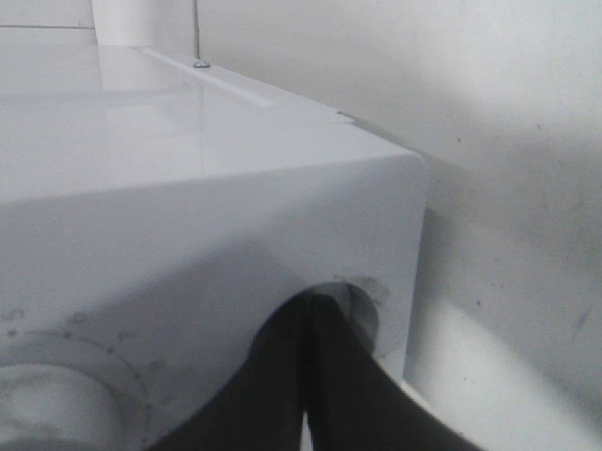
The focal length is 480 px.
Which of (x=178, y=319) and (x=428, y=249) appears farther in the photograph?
(x=428, y=249)

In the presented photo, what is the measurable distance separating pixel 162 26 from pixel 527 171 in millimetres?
362

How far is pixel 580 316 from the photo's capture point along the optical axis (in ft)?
0.328

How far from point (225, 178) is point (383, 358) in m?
0.067

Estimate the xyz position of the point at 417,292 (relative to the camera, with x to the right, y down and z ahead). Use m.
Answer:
(0.036, 0.021, 0.148)

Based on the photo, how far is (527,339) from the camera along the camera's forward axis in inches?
4.46

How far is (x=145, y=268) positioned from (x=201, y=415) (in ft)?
0.093

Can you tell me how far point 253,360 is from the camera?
0.087m

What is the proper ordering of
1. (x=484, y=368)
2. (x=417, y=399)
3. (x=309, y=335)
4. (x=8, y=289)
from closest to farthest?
(x=8, y=289)
(x=309, y=335)
(x=484, y=368)
(x=417, y=399)

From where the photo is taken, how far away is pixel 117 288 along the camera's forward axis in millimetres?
84

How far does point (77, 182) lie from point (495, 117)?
9.0 cm

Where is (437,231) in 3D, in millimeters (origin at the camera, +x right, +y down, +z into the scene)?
(39, 2, 135)

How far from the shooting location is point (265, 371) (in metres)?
0.084

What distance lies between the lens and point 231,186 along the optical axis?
0.088 m

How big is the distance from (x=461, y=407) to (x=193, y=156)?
10.3 cm

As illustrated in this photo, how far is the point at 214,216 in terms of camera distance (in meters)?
0.088

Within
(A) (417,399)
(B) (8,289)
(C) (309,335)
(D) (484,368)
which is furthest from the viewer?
(A) (417,399)

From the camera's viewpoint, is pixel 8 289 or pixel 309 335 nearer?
pixel 8 289

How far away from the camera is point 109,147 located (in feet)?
0.324

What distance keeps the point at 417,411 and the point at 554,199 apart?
0.056 metres

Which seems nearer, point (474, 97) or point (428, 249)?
point (474, 97)

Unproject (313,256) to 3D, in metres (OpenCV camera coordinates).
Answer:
(0.003, 0.007, 0.102)

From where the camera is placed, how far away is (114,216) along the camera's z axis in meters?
0.080
